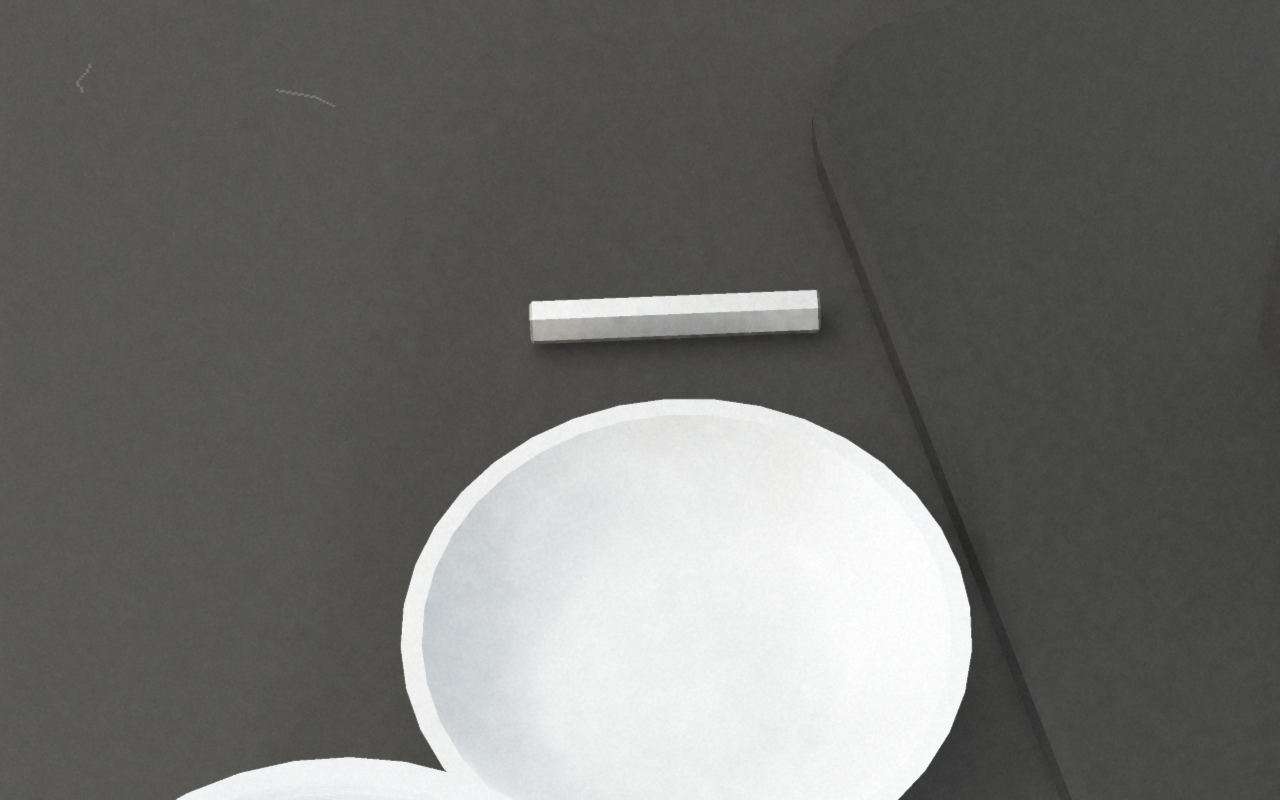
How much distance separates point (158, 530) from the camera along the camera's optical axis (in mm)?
518

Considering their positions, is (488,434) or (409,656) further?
(488,434)

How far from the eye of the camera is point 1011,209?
539 mm

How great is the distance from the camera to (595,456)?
1.659 ft

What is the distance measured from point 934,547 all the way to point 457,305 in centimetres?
9.7

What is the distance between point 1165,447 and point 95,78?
19.6 cm

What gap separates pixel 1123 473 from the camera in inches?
19.98

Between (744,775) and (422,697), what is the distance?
48 mm

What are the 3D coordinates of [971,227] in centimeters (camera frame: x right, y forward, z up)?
(5.3, 53.7, 2.8)

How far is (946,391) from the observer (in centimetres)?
51.8

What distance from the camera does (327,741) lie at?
0.494m

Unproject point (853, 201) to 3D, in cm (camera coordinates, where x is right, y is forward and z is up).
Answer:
(3.5, 54.1, 3.2)

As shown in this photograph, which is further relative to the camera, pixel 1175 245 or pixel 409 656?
pixel 1175 245

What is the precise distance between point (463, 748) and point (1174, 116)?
0.547 feet

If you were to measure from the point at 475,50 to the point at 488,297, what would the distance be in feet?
0.179

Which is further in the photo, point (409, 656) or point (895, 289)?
point (895, 289)

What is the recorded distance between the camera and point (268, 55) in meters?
0.577

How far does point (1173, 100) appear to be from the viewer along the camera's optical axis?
552 mm

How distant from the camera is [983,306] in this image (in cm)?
52.7

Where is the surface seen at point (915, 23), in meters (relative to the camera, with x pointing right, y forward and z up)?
(0.046, 0.564, 0.064)

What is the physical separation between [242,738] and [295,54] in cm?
13.7
